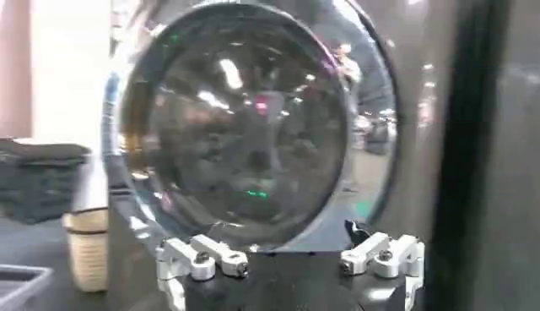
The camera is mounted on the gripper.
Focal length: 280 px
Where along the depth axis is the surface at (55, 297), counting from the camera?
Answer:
63.7 cm
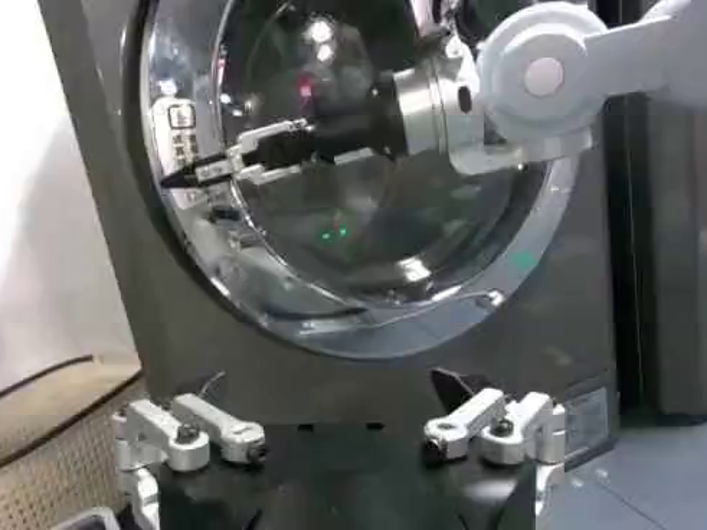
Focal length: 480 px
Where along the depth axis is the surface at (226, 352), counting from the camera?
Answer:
54.4 cm
